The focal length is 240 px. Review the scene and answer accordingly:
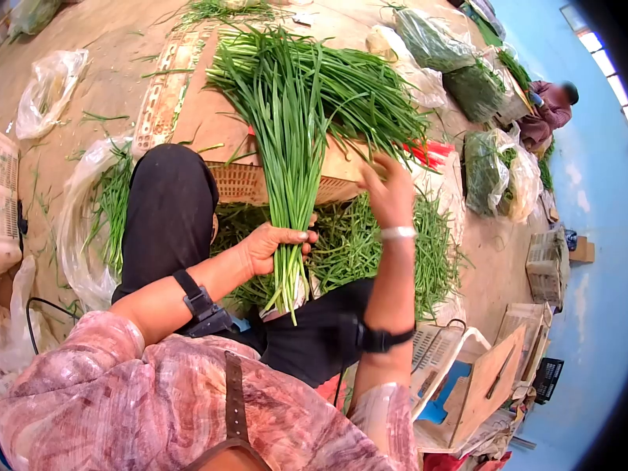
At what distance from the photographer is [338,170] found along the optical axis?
1.499 ft

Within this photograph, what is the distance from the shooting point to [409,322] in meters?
0.305

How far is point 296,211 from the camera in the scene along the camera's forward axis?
1.257ft

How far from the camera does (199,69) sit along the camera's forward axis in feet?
1.242

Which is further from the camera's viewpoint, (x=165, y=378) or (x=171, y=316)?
(x=171, y=316)

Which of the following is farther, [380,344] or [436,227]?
[436,227]

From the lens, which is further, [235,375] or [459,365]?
[459,365]

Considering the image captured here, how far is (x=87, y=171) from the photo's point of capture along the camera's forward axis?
487 millimetres

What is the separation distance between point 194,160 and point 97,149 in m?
0.545

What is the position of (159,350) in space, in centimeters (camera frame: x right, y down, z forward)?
(-15.1, 11.7, 18.4)

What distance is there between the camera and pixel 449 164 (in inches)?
43.69

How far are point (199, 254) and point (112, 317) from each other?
7.16 inches

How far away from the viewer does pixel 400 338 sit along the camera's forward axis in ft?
0.980

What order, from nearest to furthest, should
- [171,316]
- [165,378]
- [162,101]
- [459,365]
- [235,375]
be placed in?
[165,378] → [235,375] → [171,316] → [162,101] → [459,365]

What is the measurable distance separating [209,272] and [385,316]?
0.828 ft

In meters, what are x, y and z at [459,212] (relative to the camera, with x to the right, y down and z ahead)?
(0.777, -0.121, 1.108)

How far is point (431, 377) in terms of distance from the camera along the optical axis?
62.5 cm

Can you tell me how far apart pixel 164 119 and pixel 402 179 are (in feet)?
1.464

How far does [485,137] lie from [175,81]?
139.4cm

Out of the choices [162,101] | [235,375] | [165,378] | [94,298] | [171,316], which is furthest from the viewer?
[94,298]

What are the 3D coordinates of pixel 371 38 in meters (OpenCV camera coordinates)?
(0.352, -1.056, 0.951)

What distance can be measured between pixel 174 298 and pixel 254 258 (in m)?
0.130

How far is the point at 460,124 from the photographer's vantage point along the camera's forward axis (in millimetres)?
1227
